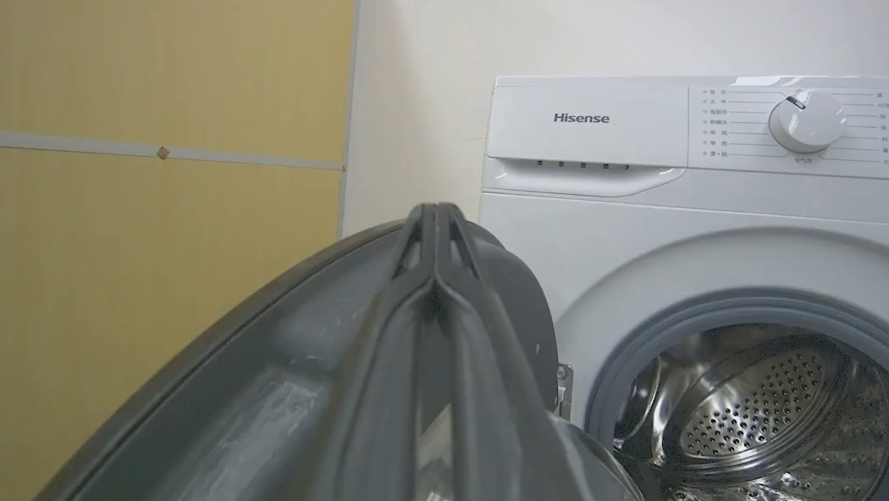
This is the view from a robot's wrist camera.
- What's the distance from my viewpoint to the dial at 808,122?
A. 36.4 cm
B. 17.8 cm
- A. 36.4 cm
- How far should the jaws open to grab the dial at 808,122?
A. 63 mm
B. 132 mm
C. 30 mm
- A. 63 mm
